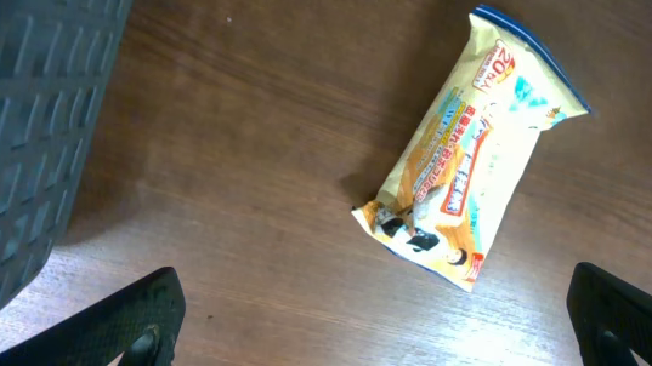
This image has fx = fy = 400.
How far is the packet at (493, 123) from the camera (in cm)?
31.1
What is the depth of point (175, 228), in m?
0.321
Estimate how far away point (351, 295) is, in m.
0.356
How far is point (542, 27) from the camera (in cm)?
34.5
